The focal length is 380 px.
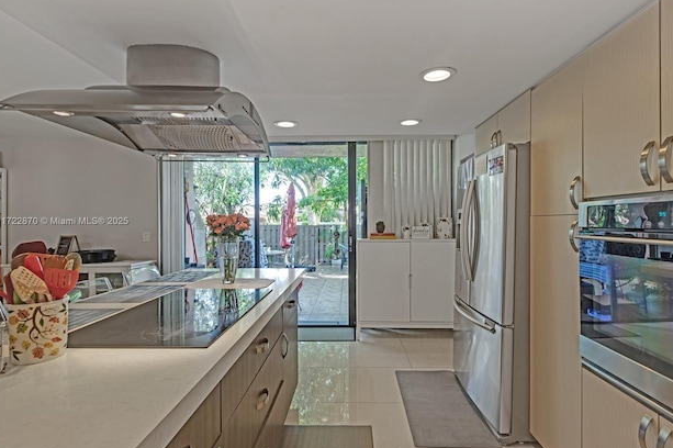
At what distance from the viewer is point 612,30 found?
5.18 ft

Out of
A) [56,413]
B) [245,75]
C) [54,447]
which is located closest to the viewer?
[54,447]

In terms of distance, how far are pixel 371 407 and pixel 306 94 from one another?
88.1 inches

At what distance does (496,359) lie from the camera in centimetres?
233

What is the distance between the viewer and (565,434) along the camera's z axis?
1.89 meters

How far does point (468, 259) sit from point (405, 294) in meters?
1.61

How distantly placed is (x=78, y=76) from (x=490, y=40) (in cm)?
266

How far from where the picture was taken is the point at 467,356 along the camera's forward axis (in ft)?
9.29

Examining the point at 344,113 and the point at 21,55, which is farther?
the point at 344,113

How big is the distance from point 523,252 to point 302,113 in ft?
6.26

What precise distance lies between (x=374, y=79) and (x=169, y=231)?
349 centimetres

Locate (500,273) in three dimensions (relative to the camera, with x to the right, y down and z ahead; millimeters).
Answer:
(980, 298, 2287)

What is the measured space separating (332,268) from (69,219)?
10.7ft

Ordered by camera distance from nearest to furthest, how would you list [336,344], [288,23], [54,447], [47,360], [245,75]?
[54,447] < [47,360] < [288,23] < [245,75] < [336,344]

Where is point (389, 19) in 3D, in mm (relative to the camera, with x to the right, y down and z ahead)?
(211, -819, 1525)

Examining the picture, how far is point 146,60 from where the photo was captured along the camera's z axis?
1.73 meters

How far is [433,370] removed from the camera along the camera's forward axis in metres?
3.41

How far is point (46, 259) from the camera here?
1108mm

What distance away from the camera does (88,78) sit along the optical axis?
8.86ft

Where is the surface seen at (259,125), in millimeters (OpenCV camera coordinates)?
(-390, -500, 1948)

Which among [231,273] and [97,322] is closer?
[97,322]

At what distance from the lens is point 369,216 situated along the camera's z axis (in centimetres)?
463
